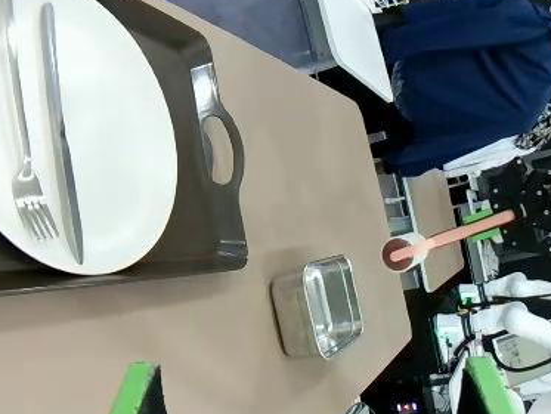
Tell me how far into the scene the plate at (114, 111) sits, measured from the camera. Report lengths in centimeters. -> approximately 47.6cm
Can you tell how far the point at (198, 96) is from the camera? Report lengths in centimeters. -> approximately 62.1cm
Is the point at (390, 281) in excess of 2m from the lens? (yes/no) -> no
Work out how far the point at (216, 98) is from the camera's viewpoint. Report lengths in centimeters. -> approximately 62.5cm
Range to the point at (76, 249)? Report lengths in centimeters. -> approximately 38.9cm
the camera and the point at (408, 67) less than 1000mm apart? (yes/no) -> no
